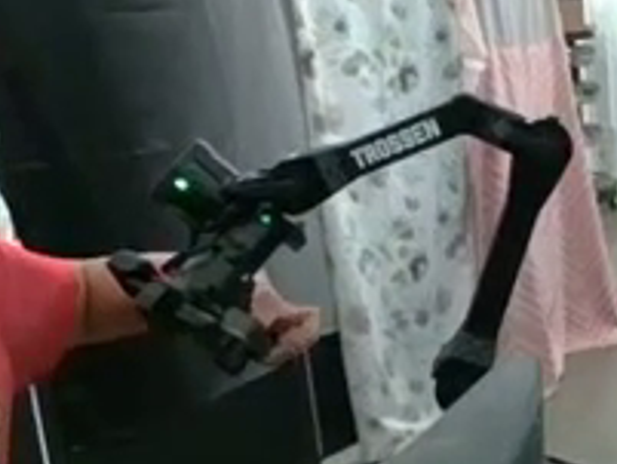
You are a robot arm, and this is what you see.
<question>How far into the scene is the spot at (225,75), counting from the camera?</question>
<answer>roughly 7.9ft</answer>
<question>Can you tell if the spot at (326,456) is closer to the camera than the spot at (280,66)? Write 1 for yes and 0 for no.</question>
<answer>0</answer>
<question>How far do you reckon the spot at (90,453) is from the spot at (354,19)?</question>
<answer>roughly 4.1ft</answer>
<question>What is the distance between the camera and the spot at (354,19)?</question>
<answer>roughly 8.6ft</answer>
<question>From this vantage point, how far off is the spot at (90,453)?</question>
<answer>roughly 8.5ft</answer>
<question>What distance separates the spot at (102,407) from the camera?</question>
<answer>roughly 8.4ft</answer>
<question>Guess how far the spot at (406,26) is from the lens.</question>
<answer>roughly 9.0ft</answer>
